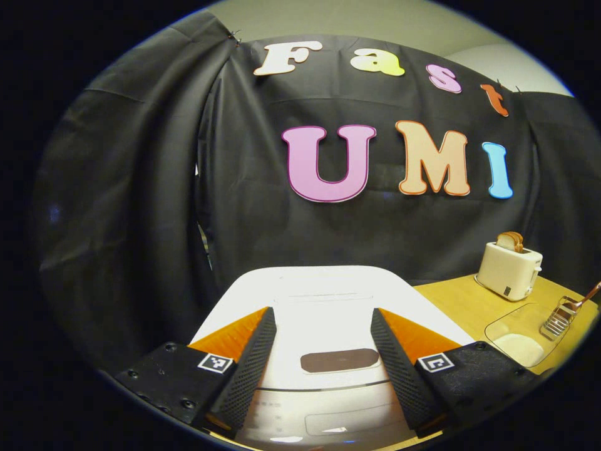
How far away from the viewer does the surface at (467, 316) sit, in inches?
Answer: 12.3 inches.
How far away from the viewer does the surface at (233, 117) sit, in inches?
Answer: 22.2 inches.
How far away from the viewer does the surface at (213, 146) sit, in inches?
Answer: 21.6 inches.
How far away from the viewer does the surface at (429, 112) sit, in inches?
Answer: 20.1 inches.
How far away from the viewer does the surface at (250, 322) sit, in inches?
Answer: 4.8 inches.
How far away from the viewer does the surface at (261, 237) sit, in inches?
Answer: 24.2 inches.
